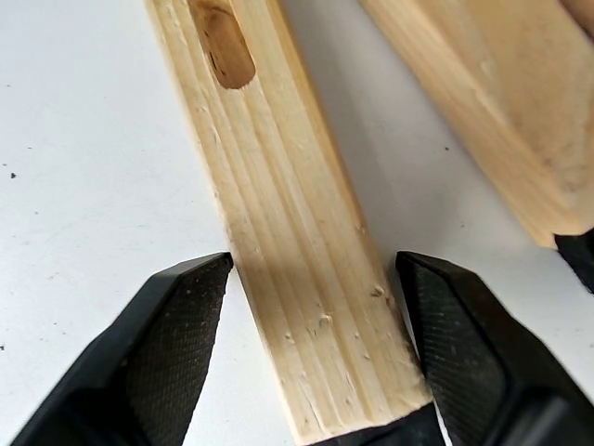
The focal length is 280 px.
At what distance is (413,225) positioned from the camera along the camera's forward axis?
0.342 feet

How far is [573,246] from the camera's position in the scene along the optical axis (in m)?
0.085

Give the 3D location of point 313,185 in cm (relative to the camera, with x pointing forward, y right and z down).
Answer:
(9.0, 0.2, -1.8)

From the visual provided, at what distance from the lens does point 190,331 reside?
72 mm

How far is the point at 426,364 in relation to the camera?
0.249 ft

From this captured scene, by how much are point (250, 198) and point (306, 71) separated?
47 millimetres

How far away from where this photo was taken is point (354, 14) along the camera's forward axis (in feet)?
0.368

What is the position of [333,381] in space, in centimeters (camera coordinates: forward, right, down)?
(8.5, 0.8, 4.2)

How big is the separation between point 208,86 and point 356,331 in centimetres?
9.3

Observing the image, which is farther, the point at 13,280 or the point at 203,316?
the point at 13,280

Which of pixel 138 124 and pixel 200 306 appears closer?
pixel 200 306

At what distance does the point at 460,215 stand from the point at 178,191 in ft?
0.349

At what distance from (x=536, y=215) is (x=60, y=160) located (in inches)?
6.79

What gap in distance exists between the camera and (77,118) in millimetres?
112

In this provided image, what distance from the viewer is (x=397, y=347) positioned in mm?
82

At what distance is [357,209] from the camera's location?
8.9 centimetres

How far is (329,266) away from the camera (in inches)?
3.46

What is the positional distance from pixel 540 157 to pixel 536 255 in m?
0.040

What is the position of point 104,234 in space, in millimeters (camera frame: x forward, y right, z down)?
(108, -77, -3)
